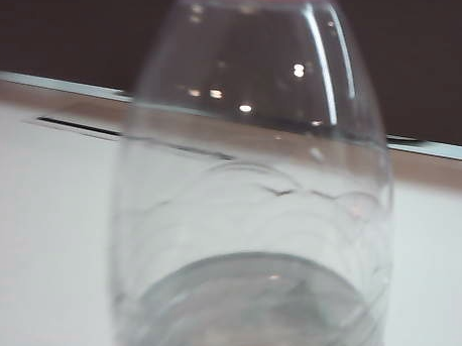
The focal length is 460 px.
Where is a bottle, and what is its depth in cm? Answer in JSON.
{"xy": [251, 258], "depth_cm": 36.8}
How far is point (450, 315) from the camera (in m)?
0.32
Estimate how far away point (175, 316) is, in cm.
30.8
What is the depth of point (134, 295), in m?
0.33
